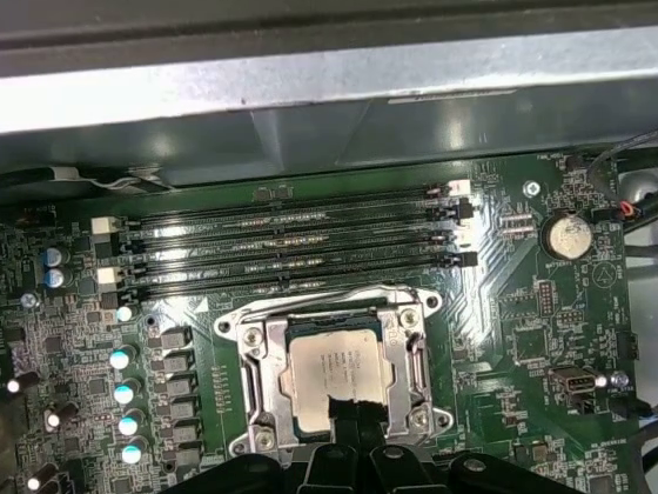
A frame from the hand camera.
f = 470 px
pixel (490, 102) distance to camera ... 118 mm
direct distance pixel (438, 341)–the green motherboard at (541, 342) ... 50 mm
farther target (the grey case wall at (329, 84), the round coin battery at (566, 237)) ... the round coin battery
